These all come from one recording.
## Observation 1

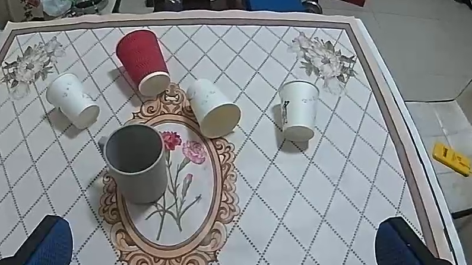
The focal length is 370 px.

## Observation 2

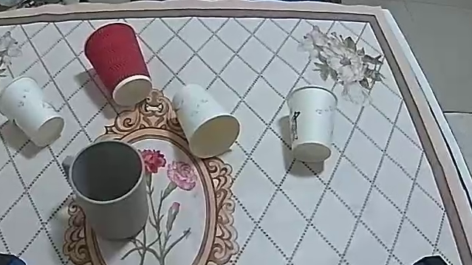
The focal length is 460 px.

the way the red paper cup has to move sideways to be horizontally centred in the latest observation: right.
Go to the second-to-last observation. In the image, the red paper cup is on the left.
